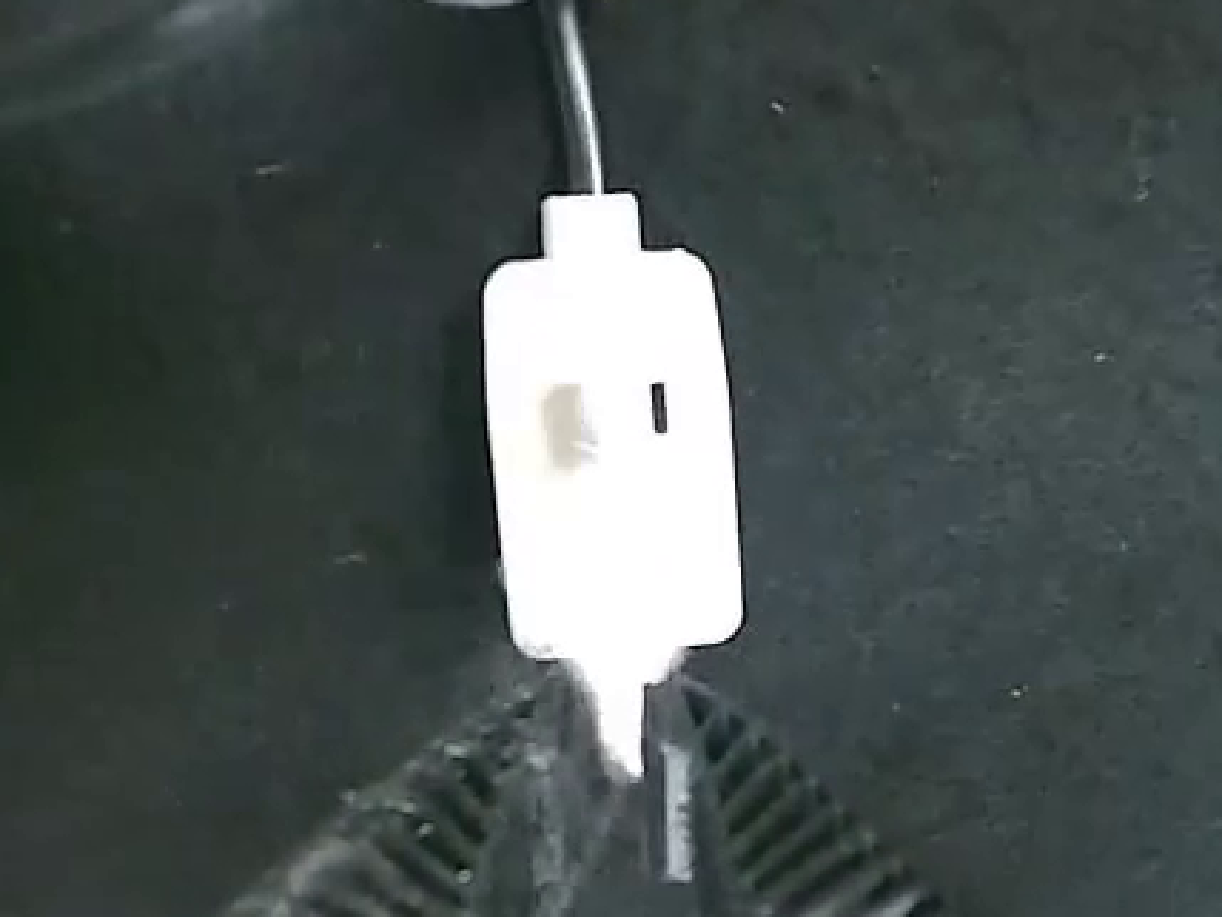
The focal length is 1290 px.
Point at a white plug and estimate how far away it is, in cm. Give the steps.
Pixel: (611, 468)
Endpoints: (494, 488), (736, 470)
Apparent size = √((736 − 494)² + (488 − 470)²) = 243 px
Physical size ≈ 2.9 cm
Distance from the camera = focal length × physical size ÷ apparent size = 1290 × 2.9 ÷ 243 = 15.4 cm
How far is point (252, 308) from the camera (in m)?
0.164
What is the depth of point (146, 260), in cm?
16.1
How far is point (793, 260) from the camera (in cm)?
17.1
